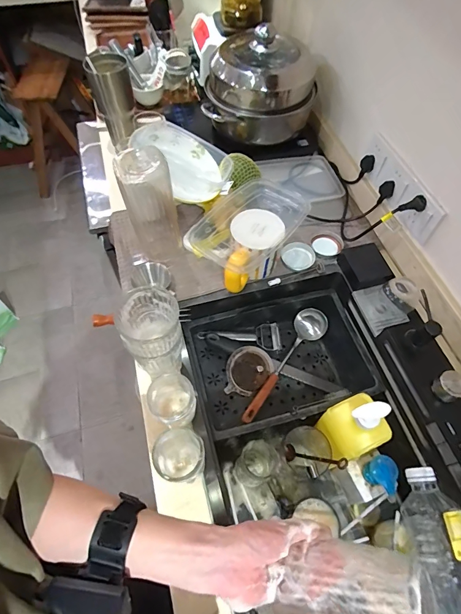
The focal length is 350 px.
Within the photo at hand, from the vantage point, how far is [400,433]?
625mm

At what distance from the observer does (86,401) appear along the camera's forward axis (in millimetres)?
1394

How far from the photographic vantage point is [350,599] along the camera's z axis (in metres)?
0.306

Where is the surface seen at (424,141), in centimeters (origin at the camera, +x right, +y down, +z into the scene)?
(40.0, -34.1, 72.6)

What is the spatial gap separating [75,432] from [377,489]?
1085 millimetres

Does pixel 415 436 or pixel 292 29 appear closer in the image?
pixel 415 436

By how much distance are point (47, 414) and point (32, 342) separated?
1.019ft

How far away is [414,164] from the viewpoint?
0.746 meters

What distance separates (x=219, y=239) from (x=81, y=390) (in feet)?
3.243

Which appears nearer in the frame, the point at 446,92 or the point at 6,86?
the point at 446,92

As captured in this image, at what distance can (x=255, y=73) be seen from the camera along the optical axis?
0.750 metres

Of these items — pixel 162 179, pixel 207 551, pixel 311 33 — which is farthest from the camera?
pixel 311 33

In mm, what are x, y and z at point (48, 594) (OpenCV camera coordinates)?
(-156, 248, 304)

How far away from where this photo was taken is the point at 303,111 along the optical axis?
0.791 m

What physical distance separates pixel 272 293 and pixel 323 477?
382 millimetres

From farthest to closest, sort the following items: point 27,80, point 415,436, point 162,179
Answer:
point 27,80, point 415,436, point 162,179

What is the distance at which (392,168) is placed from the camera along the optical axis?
26.97 inches

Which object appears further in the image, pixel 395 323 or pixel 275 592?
pixel 395 323

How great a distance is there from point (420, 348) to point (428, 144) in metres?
0.437

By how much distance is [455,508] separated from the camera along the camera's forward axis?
493mm

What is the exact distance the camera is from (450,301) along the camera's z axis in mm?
619

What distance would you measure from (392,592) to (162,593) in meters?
0.321

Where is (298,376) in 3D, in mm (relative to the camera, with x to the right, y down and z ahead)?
(137, 140, 712)
